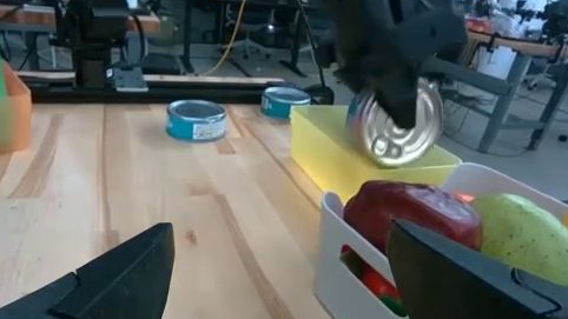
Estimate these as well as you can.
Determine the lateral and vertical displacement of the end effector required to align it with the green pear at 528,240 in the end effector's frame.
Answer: Right by 153 mm / down by 58 mm.
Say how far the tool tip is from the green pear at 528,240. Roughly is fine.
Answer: 192 mm.
